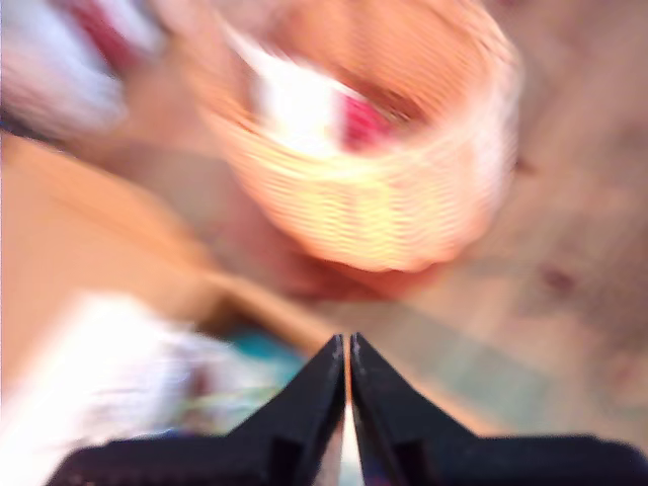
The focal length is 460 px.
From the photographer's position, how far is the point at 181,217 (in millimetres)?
413

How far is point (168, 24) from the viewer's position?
20.19 inches

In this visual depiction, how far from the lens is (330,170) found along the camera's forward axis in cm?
28.2

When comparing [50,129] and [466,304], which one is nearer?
[466,304]

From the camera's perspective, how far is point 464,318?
1.018ft

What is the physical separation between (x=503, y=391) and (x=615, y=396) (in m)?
0.061

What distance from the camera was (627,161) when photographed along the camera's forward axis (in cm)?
33.7

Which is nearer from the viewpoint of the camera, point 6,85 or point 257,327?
point 257,327

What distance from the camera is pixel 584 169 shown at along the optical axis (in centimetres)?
34.2

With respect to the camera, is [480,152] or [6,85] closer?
[480,152]

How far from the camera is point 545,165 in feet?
1.154

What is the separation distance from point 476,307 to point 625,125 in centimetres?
18.9

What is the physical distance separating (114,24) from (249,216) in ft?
0.778

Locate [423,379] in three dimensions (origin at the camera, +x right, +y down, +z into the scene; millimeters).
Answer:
(60, 84, 297)

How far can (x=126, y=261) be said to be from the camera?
0.359 m

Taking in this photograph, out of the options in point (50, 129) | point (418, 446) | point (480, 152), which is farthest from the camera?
point (50, 129)

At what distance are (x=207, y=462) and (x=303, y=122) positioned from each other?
279mm

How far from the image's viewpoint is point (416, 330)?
1.030 ft

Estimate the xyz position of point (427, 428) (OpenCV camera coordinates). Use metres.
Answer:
(0.017, 0.032, 0.080)

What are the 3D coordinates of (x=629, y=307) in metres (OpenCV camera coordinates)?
(0.187, 0.037, 0.289)

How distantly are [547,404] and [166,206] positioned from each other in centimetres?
34.4

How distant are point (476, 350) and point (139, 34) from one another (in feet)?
1.447

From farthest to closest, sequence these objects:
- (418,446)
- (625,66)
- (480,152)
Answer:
(625,66), (480,152), (418,446)
